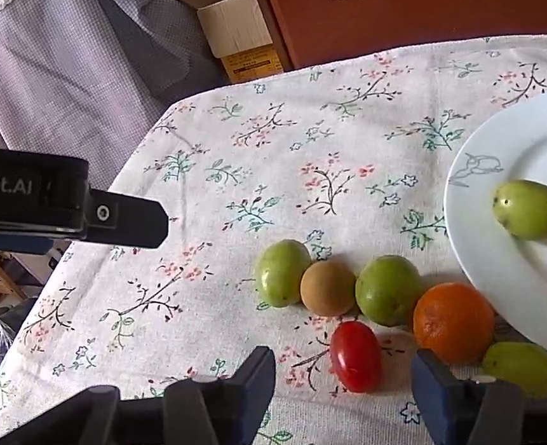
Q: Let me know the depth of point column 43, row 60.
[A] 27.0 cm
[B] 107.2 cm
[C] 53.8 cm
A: C
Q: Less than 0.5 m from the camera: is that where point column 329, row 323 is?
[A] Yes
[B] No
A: A
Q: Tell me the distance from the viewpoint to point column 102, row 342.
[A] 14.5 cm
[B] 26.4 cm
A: B
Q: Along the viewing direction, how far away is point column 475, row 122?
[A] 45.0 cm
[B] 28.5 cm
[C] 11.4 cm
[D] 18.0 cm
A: B
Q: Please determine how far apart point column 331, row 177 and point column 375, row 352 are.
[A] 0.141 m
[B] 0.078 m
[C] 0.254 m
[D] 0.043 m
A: A
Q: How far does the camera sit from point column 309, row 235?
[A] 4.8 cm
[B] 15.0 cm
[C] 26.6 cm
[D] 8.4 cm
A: C
